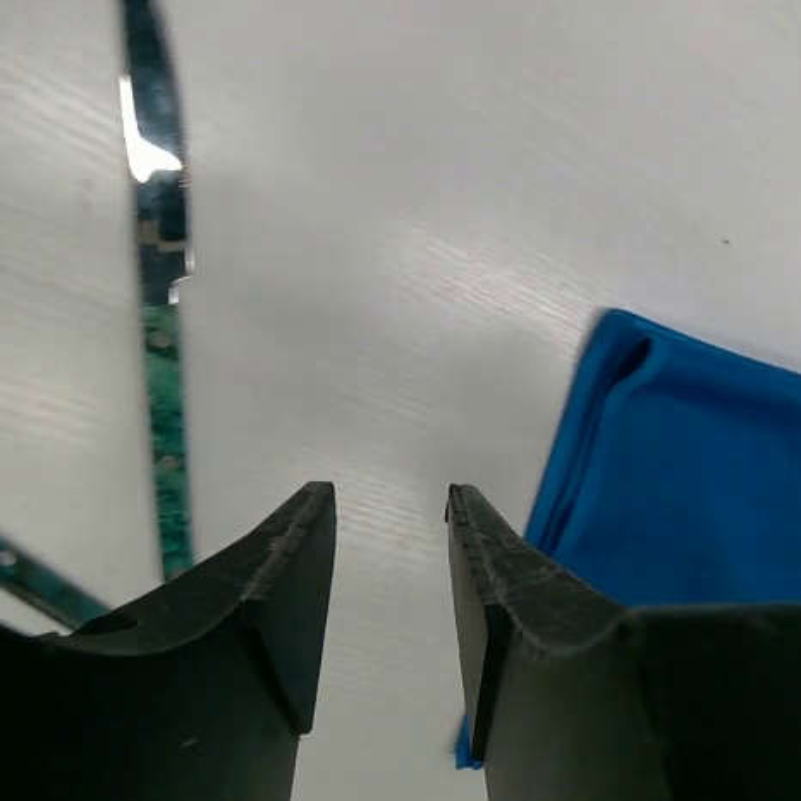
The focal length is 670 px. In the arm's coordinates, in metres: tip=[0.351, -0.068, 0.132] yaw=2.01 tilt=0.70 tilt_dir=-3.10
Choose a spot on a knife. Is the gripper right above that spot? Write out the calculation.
Knife: pixel (146, 86)
Going straight down, the gripper lands at: (304, 387)
Offset right in the image ~ -0.047 m
Offset up in the image ~ 0.104 m
Image right, in the arm's axes = (cos(yaw), sin(yaw)) = (cos(2.01), sin(2.01)) = (-0.425, 0.905)
Image up, in the arm's axes = (-sin(yaw), cos(yaw)) = (-0.905, -0.425)
Move = offset right * image right + offset up * image up = -0.047 * (-0.425, 0.905) + 0.104 * (-0.905, -0.425) = (-0.074, -0.087) m
Target = tip + move = (0.351, -0.068) + (-0.074, -0.087) = (0.277, -0.155) m
Distance to move = sqrt((-0.074)**2 + (-0.087)**2) = 0.114 m
Lined up (within 0.02 m)? 0.114 >= 0.02, so no
